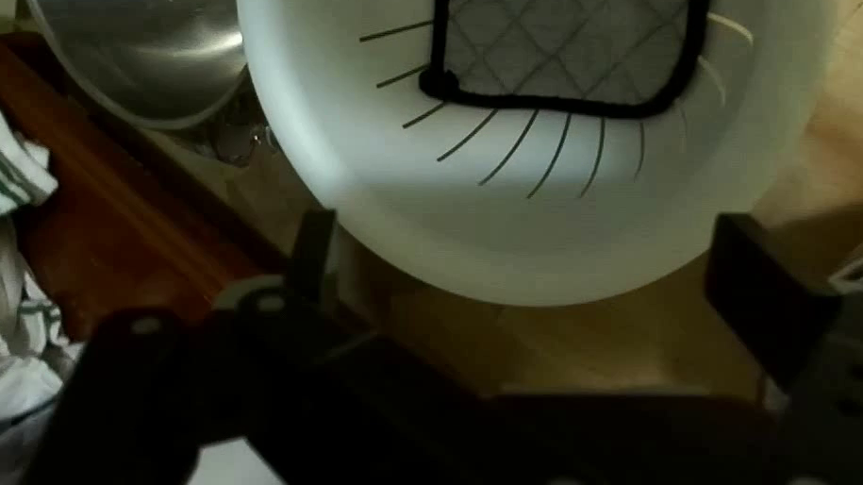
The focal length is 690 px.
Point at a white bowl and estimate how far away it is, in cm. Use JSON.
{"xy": [349, 142], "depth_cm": 37.0}
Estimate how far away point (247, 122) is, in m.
0.548
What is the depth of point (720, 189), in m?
0.258
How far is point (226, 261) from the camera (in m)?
0.460
